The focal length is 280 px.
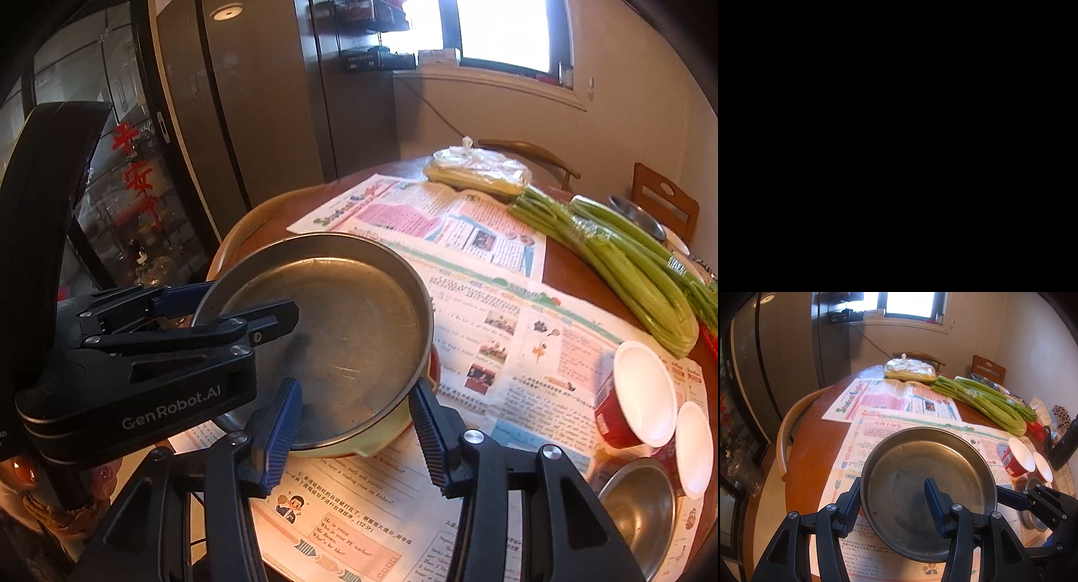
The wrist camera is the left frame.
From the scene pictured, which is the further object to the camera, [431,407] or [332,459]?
[332,459]

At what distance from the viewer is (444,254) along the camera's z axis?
0.34 meters

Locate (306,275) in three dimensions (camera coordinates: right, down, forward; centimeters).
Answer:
(-3.3, -2.5, 17.9)

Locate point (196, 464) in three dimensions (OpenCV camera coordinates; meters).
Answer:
(-0.048, 0.046, 0.064)

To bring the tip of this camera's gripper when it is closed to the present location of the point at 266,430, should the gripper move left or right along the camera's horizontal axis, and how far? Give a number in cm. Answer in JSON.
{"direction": "left", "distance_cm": 3.0}

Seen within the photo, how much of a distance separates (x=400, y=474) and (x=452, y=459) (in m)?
0.14

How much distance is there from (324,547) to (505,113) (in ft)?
4.79

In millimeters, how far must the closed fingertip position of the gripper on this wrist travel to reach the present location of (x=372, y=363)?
16

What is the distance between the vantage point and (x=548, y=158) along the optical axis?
0.84 metres

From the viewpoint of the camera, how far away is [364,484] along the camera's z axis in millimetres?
178

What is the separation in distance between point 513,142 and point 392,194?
0.94 metres

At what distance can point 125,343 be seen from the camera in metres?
0.07

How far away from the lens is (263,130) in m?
0.80

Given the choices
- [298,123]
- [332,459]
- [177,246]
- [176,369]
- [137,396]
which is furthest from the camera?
[177,246]

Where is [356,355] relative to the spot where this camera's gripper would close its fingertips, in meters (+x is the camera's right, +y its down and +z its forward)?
(-0.001, -0.014, 0.014)

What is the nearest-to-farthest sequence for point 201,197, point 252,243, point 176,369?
point 176,369, point 252,243, point 201,197

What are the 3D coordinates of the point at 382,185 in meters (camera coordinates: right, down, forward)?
(0.052, -0.257, 0.510)

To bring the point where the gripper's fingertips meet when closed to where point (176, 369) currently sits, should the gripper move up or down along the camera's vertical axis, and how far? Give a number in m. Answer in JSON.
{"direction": "up", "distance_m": 0.019}

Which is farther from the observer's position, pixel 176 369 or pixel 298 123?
pixel 298 123

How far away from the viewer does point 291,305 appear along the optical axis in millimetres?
144

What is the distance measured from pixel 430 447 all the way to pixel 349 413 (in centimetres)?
4.9

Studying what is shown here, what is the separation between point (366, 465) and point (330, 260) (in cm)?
15.4

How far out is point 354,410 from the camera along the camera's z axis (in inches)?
4.83

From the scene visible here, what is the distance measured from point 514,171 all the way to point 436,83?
0.89 m

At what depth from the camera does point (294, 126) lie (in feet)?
2.42

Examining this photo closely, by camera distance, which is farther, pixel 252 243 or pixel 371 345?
pixel 252 243

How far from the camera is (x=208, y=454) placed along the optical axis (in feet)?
0.21
